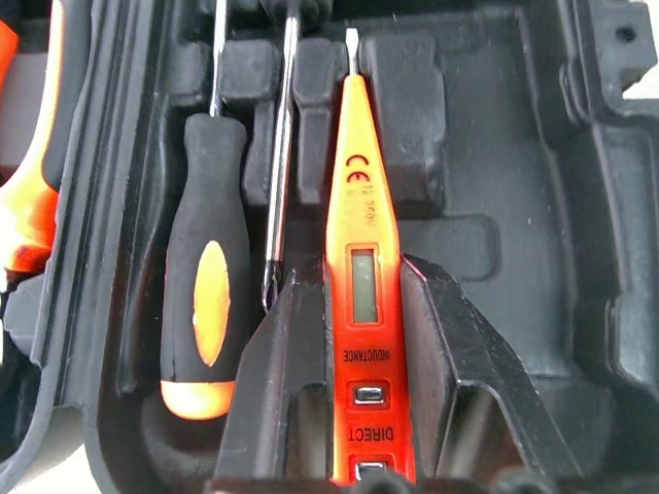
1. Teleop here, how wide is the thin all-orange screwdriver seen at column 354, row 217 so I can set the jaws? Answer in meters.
0.017 m
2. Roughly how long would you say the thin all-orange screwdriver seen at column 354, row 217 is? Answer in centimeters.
10.0 cm
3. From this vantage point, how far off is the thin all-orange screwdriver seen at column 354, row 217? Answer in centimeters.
9.6 cm
